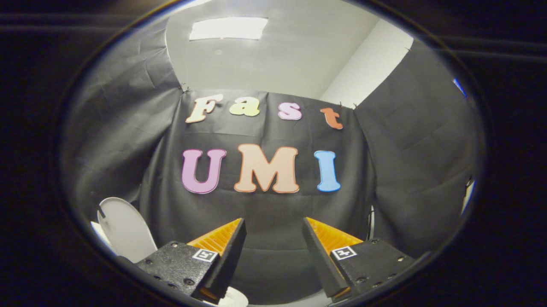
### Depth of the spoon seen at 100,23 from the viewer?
can't see any spoon

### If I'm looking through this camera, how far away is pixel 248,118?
86.5 centimeters

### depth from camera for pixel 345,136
89.2 centimeters

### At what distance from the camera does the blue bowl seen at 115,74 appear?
not in the image

